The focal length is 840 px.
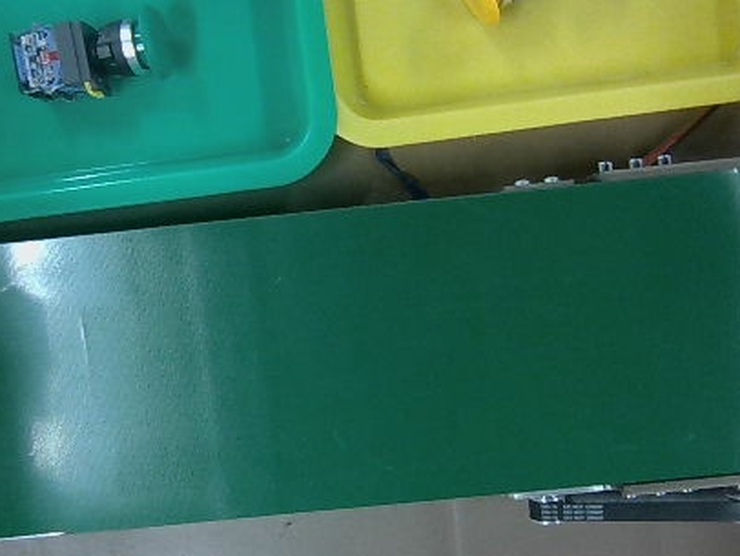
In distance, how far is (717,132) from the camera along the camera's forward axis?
0.474m

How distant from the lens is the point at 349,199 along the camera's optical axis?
0.481 meters

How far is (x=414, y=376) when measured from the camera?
412 millimetres

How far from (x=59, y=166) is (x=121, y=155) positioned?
3.6 centimetres

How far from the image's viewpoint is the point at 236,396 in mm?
415

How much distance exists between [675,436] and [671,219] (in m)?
0.106

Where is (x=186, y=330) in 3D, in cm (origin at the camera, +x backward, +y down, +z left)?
(-41.4, 2.6, 9.0)

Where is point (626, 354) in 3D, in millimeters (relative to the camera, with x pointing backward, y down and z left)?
(-408, 37, -125)

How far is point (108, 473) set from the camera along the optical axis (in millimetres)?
418

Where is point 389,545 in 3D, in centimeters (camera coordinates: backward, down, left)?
(-49.1, 15.8, -1.1)

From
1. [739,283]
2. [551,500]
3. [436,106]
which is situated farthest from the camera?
[436,106]

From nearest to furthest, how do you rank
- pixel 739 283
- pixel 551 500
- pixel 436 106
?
pixel 739 283 < pixel 551 500 < pixel 436 106

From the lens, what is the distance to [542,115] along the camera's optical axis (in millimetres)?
453

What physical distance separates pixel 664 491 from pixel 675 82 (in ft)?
0.700

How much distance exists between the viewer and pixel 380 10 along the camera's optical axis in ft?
1.559

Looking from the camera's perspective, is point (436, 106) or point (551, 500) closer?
point (551, 500)

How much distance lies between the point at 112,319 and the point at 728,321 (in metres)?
0.301

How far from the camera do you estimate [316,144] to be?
0.451 meters

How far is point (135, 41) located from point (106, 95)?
0.039 metres

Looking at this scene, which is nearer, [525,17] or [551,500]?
[551,500]

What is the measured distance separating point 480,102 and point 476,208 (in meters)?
0.085

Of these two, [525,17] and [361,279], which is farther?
[525,17]

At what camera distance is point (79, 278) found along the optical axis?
1.361ft
